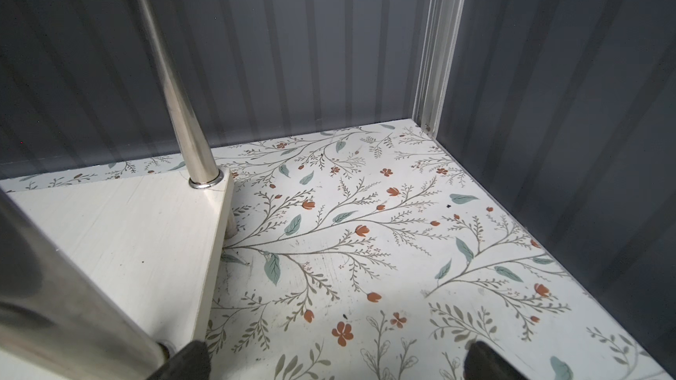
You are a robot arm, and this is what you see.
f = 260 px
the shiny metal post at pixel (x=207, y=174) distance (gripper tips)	7.8 in.
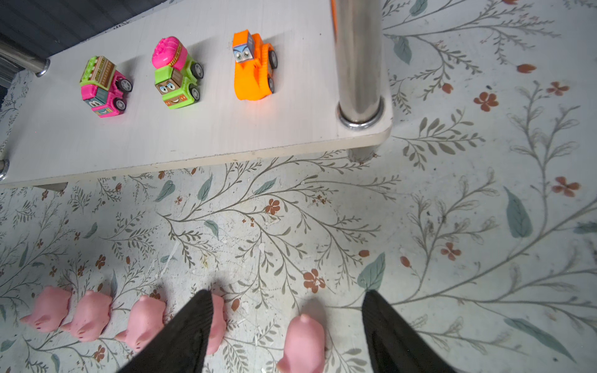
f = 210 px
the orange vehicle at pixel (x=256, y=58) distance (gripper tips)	5.9 in.
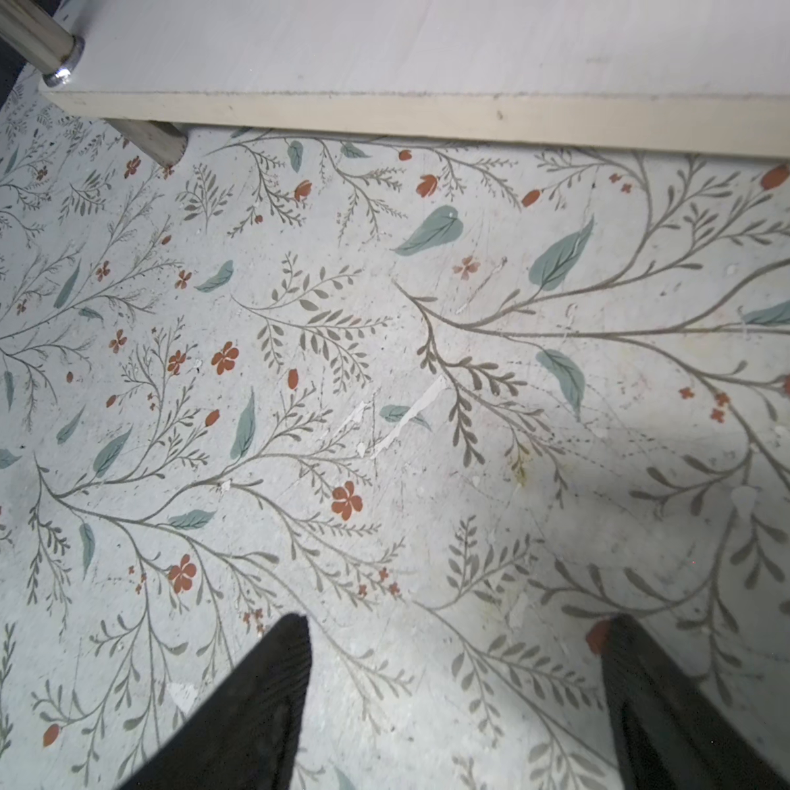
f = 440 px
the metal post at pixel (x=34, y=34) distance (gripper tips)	13.1 in.
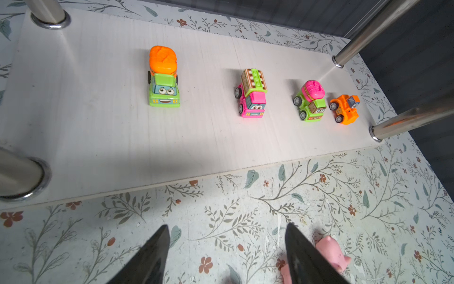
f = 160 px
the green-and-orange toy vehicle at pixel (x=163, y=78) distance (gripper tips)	5.3 in.
